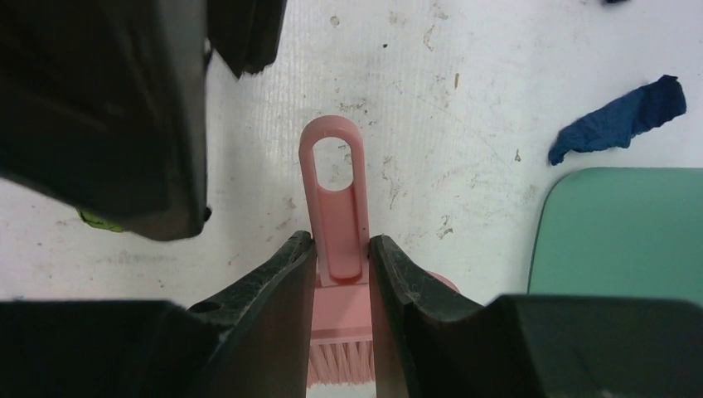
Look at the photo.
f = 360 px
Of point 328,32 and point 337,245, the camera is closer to point 337,245.
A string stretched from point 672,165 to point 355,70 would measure 377 mm.
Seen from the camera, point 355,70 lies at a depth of 267 mm.
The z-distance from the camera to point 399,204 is 293 mm.
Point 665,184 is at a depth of 243 mm.
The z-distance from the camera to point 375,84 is 273 mm.
